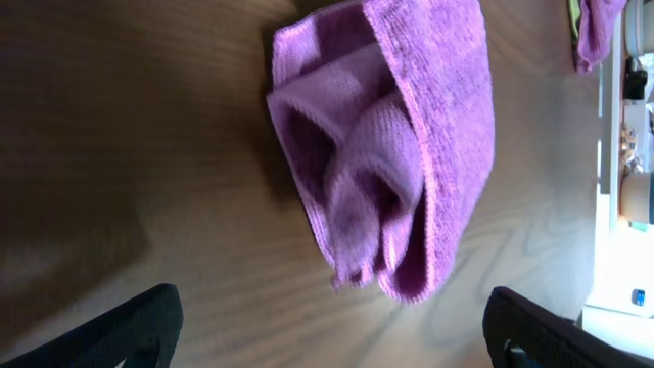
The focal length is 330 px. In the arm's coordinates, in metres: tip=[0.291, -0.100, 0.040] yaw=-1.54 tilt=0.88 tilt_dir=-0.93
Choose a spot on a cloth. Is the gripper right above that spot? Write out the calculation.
Cloth: pixel (405, 64)
Spot straight below the gripper: (231, 267)
Error right in the image ≈ 0.027 m
Error up in the image ≈ 0.073 m
Image right, in the arm's axes = (cos(yaw), sin(yaw)) = (cos(-1.54), sin(-1.54)) = (0.031, -1.000)
Image up, in the arm's axes = (-sin(yaw), cos(yaw)) = (1.000, 0.031)
Move = error right × image right + error up × image up = 0.027 × (0.031, -1.000) + 0.073 × (1.000, 0.031) = (0.074, -0.025) m
New position = tip + move = (0.291, -0.100) + (0.074, -0.025) = (0.365, -0.125) m
Distance to move = √(0.074² + (-0.025)²) = 0.078 m
Lined up (within 0.02 m)? 0.078 ≥ 0.02, so no
